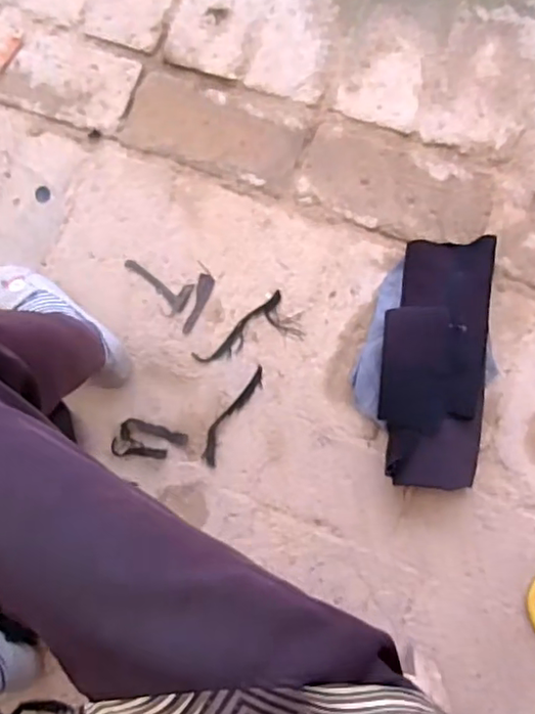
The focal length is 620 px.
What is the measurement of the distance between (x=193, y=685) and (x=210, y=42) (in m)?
0.772

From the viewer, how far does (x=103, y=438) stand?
79.9 cm

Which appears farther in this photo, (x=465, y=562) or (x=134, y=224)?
(x=134, y=224)

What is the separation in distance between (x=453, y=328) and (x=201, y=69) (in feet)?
1.537

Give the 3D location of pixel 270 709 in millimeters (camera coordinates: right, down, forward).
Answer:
(2, 189, 327)

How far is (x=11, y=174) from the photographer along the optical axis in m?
0.852

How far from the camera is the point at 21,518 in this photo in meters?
0.344

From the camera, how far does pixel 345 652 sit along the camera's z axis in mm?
362

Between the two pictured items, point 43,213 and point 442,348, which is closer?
point 442,348

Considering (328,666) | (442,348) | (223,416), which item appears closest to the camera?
(328,666)

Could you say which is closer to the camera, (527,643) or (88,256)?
(527,643)

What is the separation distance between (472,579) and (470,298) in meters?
0.332

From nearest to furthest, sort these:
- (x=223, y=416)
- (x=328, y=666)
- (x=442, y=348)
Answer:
(x=328, y=666)
(x=442, y=348)
(x=223, y=416)

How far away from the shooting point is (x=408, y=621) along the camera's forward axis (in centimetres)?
74.4

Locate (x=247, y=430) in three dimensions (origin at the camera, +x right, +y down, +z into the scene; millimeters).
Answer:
(-26, 92, 782)

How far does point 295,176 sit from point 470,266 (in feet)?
0.810

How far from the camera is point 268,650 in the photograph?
1.099 ft

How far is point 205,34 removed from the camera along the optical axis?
2.729 ft

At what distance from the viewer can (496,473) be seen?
744 millimetres

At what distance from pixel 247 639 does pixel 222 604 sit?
0.023 metres

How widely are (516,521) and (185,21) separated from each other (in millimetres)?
759

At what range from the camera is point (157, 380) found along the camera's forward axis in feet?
2.639

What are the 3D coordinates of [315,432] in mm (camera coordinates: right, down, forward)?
(60, 94, 774)
